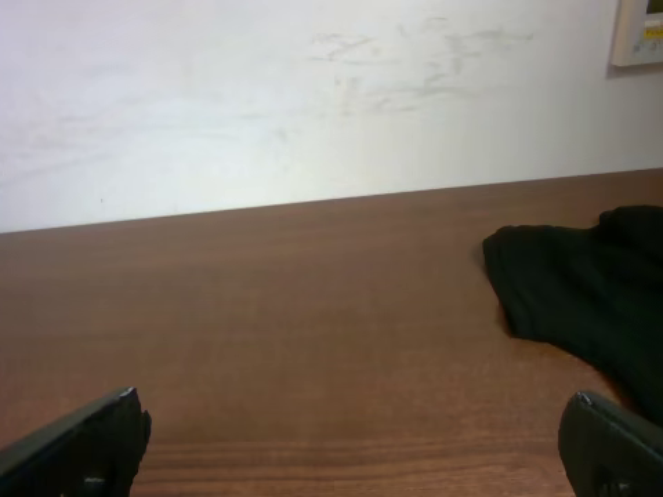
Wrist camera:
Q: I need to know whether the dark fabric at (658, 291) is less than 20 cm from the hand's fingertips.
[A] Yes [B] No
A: [B]
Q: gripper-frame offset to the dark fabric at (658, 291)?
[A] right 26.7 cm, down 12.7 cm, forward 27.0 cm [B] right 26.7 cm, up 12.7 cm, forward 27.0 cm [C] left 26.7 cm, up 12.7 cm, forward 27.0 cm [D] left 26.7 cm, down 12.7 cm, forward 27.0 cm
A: [A]
